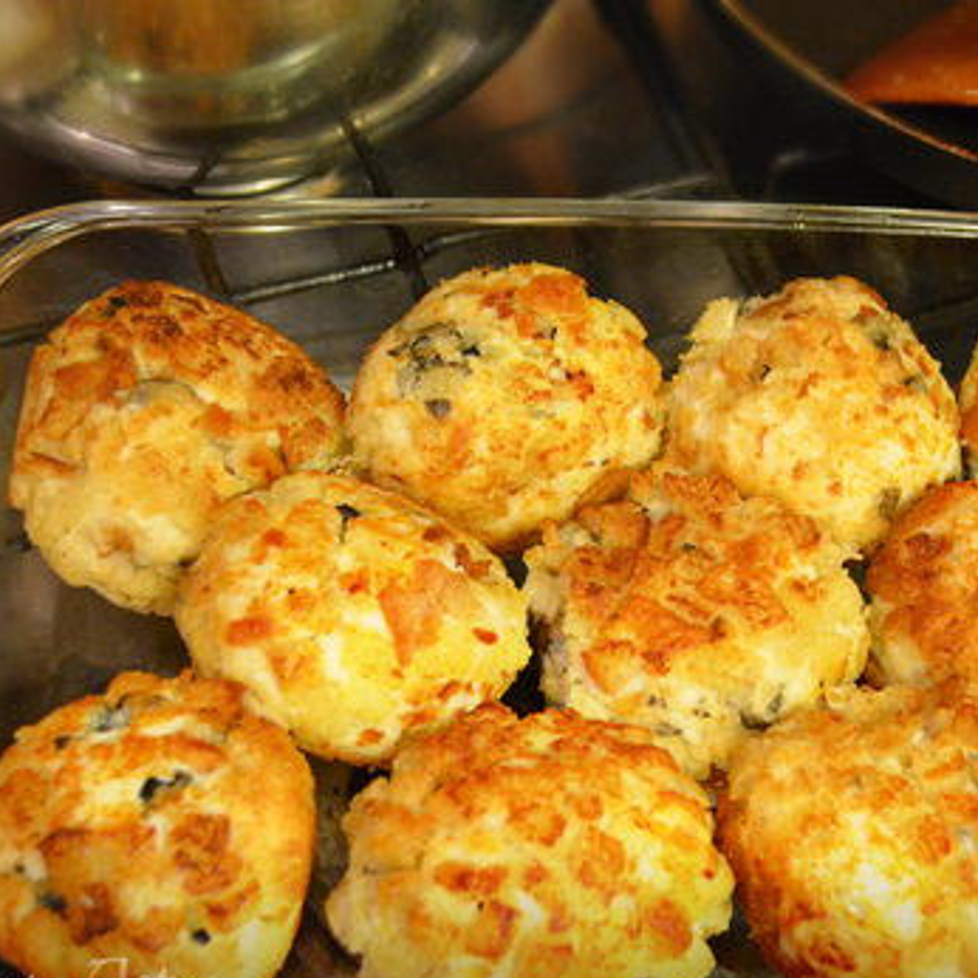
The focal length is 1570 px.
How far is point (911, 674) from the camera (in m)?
0.316
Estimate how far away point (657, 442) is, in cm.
34.0
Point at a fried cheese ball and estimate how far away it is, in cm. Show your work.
Pixel: (532, 874)
Edge pixels: (337, 886), (730, 874)
Size in pixels = sqrt((730 - 337)^2 + (886 - 874)^2) = 393 px
Physical size: about 6.8 cm
Depth = focal length * physical size / size in pixels = 1570 * 6.8 / 393 = 27.2 cm
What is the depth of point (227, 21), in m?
0.363
